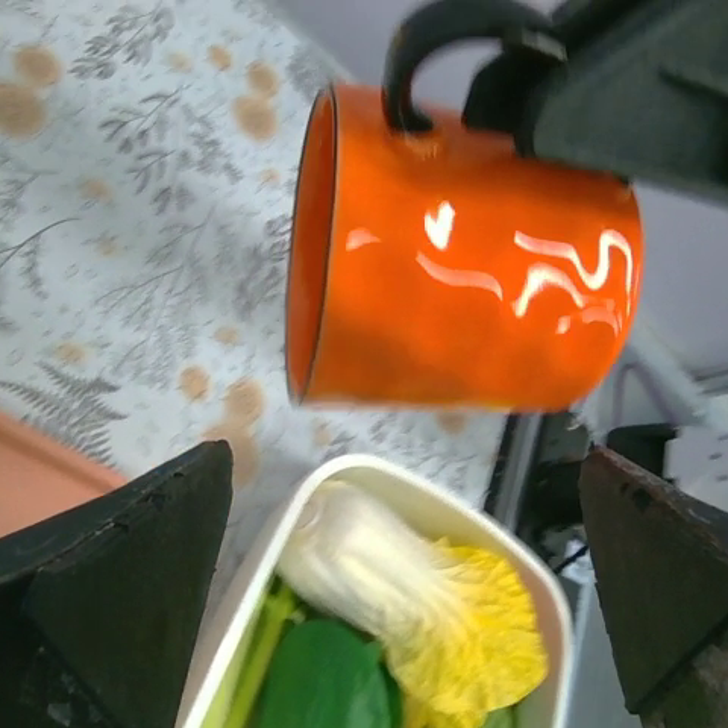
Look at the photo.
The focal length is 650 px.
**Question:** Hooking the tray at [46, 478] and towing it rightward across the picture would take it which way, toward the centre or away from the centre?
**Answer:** Toward the centre.

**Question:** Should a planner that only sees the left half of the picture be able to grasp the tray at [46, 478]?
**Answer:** Yes.

